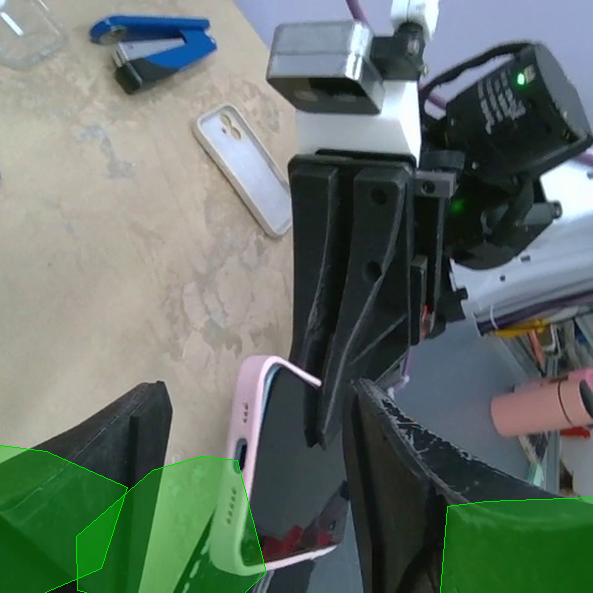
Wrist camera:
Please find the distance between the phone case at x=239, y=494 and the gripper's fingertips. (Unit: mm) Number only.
45
